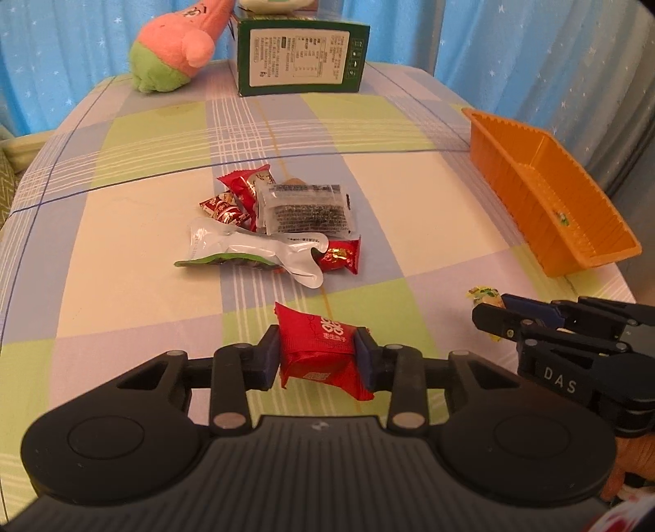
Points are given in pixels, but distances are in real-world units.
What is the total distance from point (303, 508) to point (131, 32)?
969 mm

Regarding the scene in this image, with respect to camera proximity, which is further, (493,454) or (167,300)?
(167,300)

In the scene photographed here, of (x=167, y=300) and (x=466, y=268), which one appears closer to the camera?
(x=167, y=300)

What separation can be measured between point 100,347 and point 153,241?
0.104 m

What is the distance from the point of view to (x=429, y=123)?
438mm

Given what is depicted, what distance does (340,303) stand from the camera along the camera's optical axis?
0.231 m

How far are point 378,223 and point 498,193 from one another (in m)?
0.192

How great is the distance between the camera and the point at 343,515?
36mm

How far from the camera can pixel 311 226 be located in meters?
0.243

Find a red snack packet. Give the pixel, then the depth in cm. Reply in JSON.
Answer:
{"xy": [322, 347], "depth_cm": 13.5}

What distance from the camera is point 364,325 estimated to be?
0.727ft

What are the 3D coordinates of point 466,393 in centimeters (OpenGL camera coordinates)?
(3.8, -3.5, -6.7)

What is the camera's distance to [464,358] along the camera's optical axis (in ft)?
0.288

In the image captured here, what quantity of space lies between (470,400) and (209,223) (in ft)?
0.778

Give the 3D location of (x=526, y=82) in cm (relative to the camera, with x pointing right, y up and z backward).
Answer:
(67.1, 56.9, -69.4)

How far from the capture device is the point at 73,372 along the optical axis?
16.1 cm

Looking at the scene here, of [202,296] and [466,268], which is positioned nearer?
[202,296]

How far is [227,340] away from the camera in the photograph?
0.658 feet
